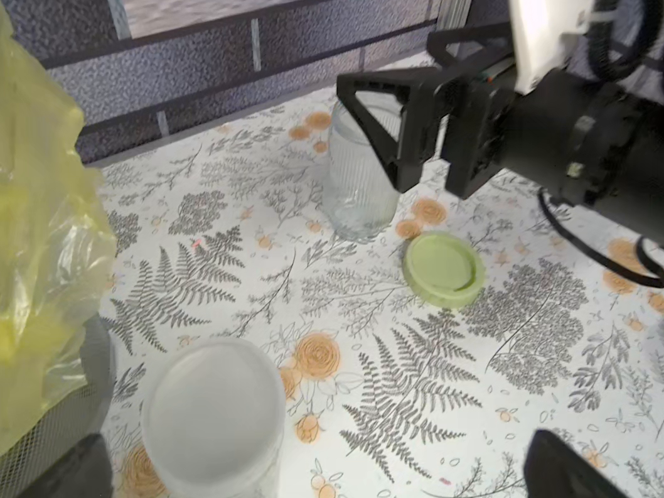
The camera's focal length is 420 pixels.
**Question:** In the real world, how wide is the green lid located at (442,263) in millimeters? Tell me briefly.
**Answer:** The green lid located at (442,263): about 78mm.

